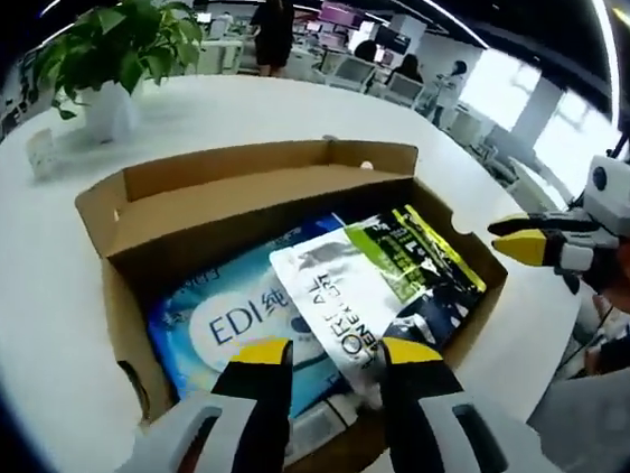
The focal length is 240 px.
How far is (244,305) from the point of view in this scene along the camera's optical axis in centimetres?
15.0

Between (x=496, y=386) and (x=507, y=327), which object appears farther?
(x=507, y=327)

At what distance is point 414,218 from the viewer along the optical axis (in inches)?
8.59

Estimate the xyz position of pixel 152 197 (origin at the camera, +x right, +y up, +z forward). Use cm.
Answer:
(-18.2, 4.2, 21.6)

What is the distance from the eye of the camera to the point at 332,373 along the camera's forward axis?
0.437ft

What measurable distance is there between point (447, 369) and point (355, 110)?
2.537ft

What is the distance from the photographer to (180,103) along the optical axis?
1.522ft

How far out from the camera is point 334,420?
0.399 feet

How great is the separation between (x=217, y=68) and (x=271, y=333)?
313.7 cm

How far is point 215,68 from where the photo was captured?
2.133 metres

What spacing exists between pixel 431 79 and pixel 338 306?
432.9 cm

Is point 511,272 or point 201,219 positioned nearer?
point 201,219

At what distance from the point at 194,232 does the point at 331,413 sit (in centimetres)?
14.5

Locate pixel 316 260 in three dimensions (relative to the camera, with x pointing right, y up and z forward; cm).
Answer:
(0.1, -1.6, 15.9)

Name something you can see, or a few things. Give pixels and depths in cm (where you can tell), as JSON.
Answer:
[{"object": "silver-and-green pouch", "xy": [361, 289], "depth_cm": 15.1}, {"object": "white table", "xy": [38, 262]}, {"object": "blue pack", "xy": [234, 323], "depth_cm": 14.3}, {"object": "potted plant", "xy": [110, 48]}, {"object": "cardboard shoe box", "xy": [251, 211], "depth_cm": 14.8}]

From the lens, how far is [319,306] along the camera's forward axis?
0.453 ft

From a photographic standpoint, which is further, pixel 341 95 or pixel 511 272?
pixel 341 95

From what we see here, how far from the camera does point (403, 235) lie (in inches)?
7.69
